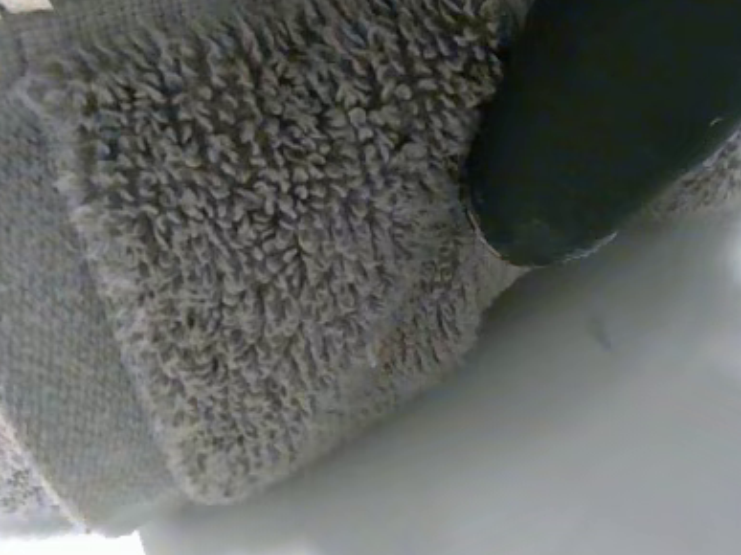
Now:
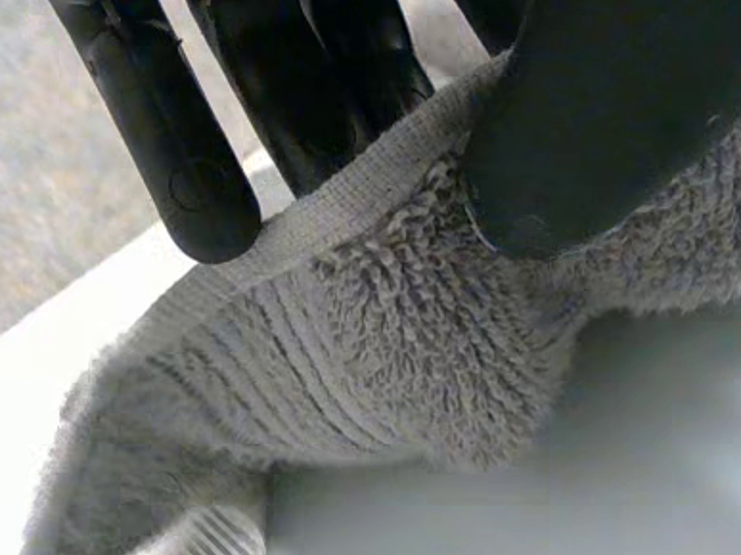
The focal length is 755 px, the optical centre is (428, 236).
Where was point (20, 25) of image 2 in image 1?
out of view
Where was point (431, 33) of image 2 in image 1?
out of view
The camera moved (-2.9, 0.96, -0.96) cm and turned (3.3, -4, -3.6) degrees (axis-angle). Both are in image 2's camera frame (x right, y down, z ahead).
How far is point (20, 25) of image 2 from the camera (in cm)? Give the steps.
In image 1: out of view, so can't triangulate
Estimated depth ≈ 52.6 cm
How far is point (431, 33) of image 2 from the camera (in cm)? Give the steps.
In image 1: out of view, so can't triangulate
Estimated depth ≈ 63.2 cm
